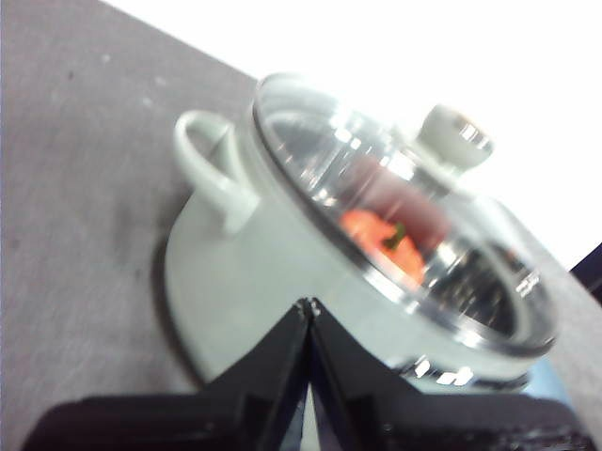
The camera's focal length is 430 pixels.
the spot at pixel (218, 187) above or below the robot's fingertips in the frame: above
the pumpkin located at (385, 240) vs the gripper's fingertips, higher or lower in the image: higher
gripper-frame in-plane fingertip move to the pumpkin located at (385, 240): 2.3 inches right and 1.9 inches down
